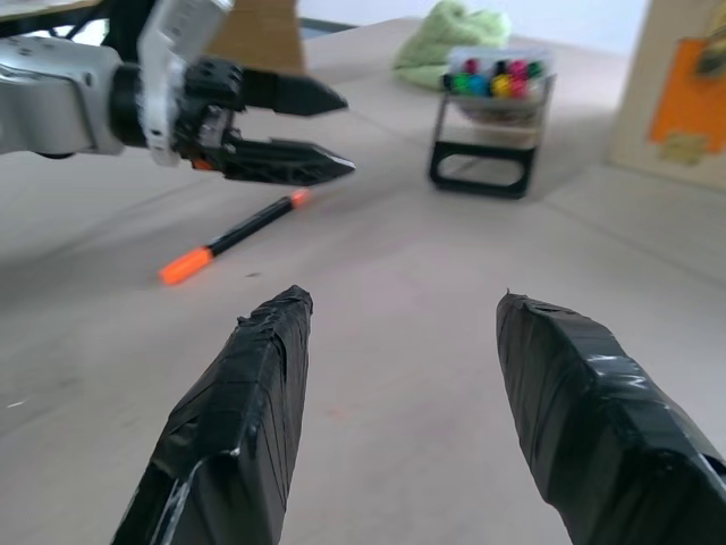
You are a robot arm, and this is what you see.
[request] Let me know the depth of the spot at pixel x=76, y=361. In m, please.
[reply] around 0.248 m
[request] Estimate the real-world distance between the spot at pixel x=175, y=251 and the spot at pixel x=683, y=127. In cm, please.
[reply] around 38.3 cm
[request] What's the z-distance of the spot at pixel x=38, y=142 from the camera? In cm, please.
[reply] around 25.3 cm
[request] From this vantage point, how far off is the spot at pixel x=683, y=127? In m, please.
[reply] around 0.329 m
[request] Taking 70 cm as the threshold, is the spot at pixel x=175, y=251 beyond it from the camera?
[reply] no
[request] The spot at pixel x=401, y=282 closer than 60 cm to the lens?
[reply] yes
